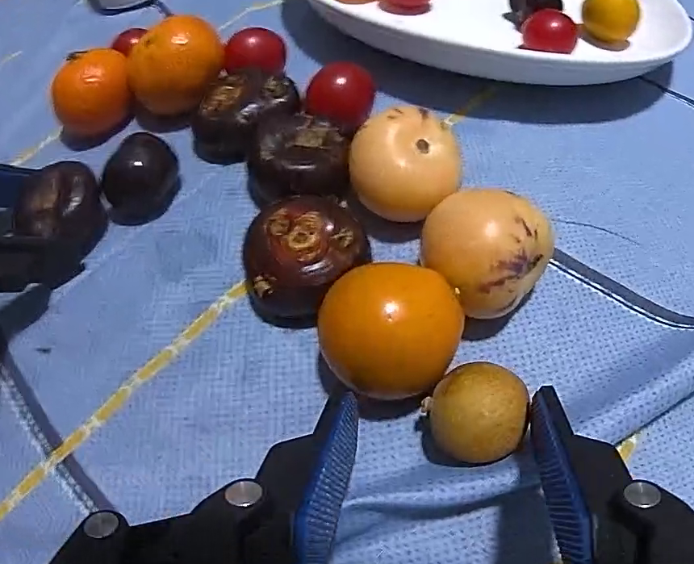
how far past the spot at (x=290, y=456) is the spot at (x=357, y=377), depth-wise Approximately 3.2 centimetres.
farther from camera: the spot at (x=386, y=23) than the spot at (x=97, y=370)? Yes.
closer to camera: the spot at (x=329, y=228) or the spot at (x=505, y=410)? The spot at (x=505, y=410).
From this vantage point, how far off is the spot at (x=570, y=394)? Approximately 13.8 centimetres.
